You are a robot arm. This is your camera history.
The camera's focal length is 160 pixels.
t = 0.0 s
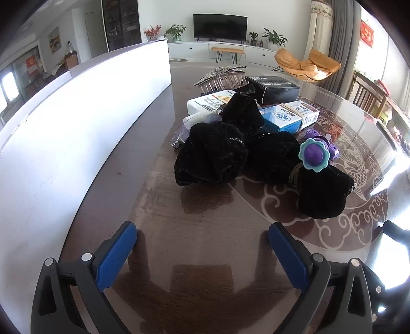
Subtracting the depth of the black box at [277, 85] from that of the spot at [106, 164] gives -53 mm.
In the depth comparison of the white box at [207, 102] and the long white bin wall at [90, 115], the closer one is the long white bin wall.
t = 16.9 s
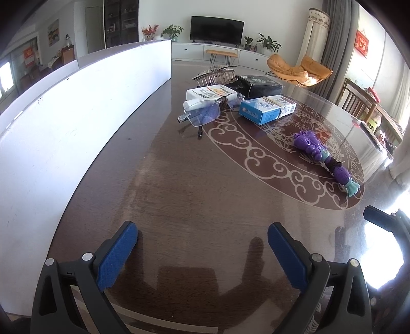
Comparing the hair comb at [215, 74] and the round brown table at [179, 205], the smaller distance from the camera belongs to the round brown table.
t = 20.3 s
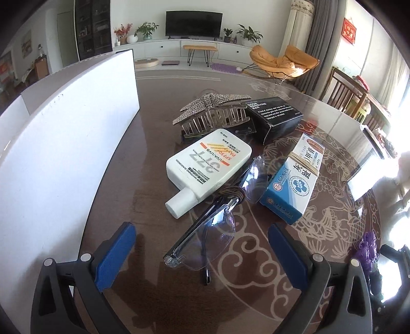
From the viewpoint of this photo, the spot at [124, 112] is 172 mm away.
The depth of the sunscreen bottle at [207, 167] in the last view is 137 mm.
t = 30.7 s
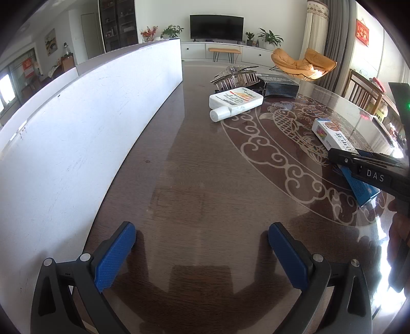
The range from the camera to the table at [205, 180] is 140 mm.
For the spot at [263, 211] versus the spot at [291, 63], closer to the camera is the spot at [263, 211].
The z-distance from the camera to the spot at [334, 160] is 146 mm.
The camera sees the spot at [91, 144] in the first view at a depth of 130 mm.
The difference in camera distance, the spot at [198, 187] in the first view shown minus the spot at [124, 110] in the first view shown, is -34 mm.
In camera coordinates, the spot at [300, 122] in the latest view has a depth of 206 mm.
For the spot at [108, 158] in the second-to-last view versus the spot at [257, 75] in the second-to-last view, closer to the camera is the spot at [108, 158] in the second-to-last view.
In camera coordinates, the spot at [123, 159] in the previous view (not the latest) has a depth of 159 mm.
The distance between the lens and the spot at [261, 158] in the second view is 172 mm.
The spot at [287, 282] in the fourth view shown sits 84 mm from the camera.
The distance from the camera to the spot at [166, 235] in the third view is 117 mm.
